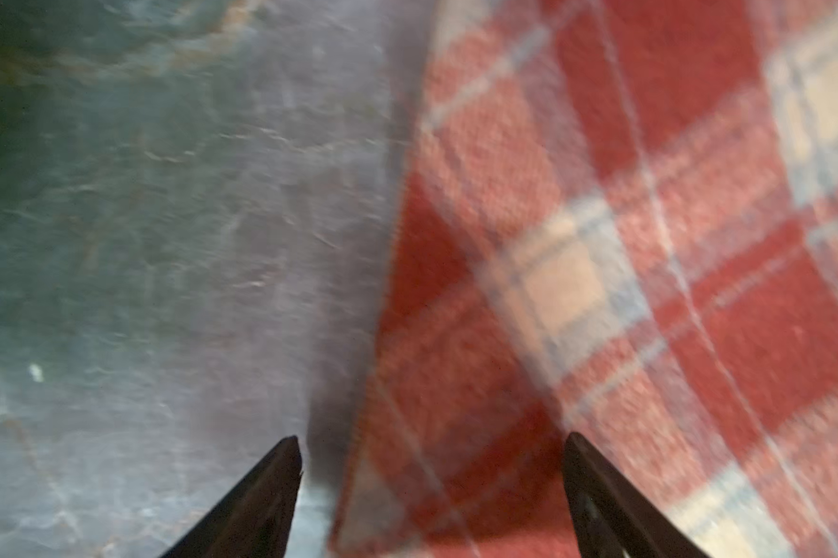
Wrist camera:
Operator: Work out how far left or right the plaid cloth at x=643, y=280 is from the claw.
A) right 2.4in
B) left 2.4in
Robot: A)
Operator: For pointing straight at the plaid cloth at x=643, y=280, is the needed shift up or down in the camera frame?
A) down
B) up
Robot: B)
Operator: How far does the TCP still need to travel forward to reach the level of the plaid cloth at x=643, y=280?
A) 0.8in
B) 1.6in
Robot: A)
